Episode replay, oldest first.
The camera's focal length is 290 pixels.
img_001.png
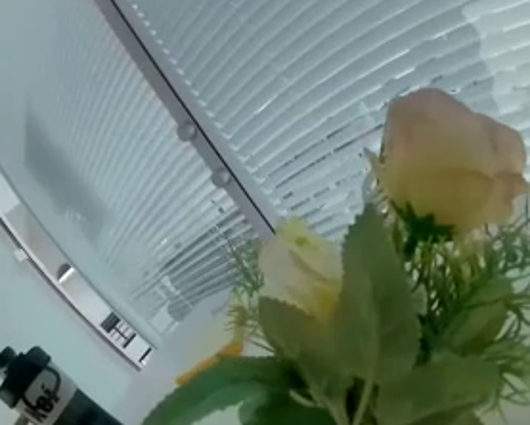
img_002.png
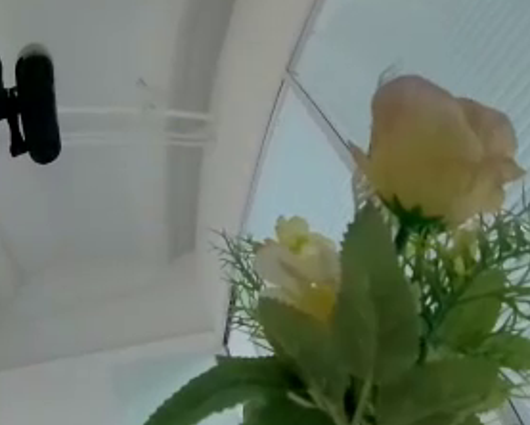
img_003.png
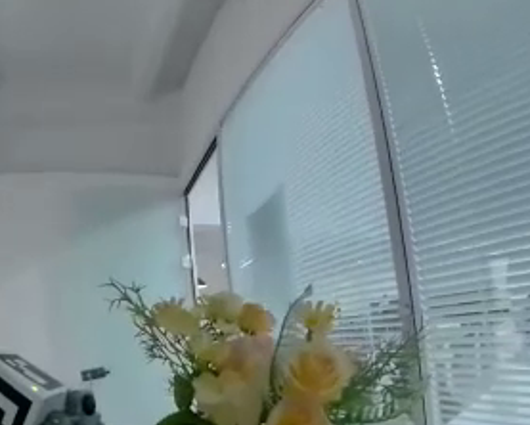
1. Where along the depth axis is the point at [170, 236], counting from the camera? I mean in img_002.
275.1 cm.
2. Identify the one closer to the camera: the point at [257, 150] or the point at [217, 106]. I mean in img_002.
The point at [257, 150].
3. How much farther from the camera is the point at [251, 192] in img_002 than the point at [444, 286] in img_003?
84.1 cm.
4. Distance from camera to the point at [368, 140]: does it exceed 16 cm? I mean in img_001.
Yes.
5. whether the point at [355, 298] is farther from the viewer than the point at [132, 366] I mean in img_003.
No.
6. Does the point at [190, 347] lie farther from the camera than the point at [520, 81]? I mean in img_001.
Yes.
